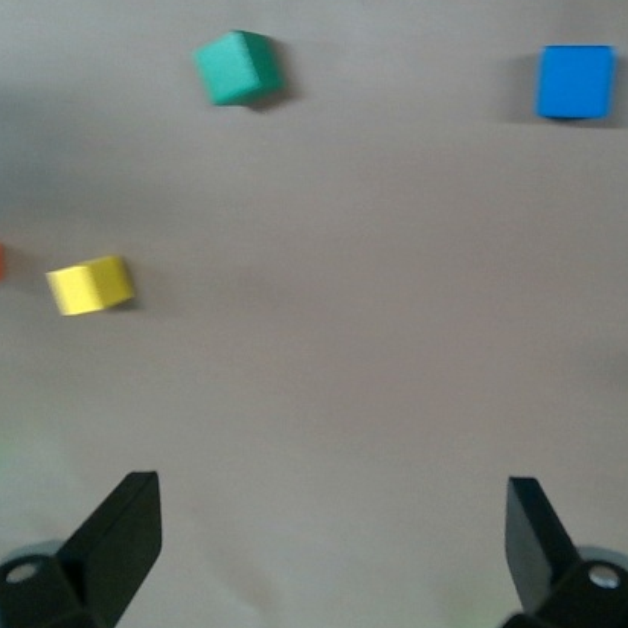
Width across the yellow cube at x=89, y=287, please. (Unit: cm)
5.1 cm

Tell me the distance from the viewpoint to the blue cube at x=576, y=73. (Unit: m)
0.418 m

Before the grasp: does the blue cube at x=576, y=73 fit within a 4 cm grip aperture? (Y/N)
N

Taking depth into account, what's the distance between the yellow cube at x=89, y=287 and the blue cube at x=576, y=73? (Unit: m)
0.516 m

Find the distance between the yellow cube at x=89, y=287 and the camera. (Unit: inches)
24.5 in

